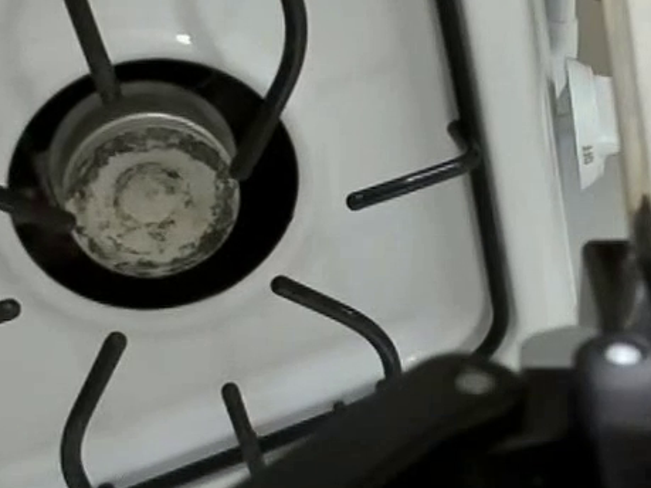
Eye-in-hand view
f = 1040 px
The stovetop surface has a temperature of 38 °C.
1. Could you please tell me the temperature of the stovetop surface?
38 °C
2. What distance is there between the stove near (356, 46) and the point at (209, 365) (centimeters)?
14.5
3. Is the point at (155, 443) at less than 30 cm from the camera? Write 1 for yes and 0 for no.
0
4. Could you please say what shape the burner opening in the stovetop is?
Round
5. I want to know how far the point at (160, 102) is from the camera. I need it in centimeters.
37.2
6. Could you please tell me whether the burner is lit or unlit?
Unlit
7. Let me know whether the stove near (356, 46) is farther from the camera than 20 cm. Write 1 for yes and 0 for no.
1
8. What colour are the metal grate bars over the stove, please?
Black
